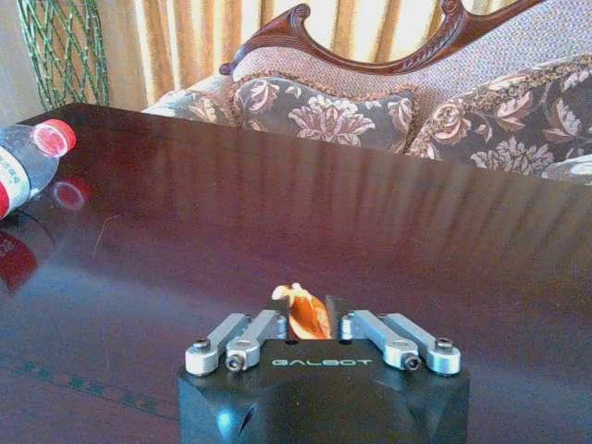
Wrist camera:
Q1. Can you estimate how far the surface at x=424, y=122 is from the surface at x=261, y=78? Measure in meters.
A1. Close to 0.64 meters.

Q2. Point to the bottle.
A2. x=23, y=167

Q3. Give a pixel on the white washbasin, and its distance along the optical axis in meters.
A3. No white washbasin in view, so I can't say.

